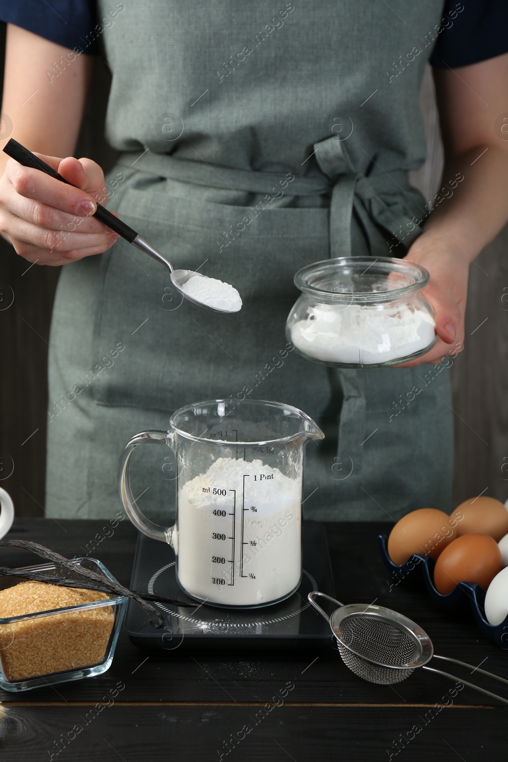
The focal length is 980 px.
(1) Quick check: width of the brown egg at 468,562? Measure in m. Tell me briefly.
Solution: 0.045m wide.
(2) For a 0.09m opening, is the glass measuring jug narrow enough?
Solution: no
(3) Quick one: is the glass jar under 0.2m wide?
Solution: yes
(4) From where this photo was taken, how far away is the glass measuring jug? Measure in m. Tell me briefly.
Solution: It's roughly 0.732m from the lens.
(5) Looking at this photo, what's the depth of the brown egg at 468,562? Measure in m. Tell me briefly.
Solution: Around 0.775m.
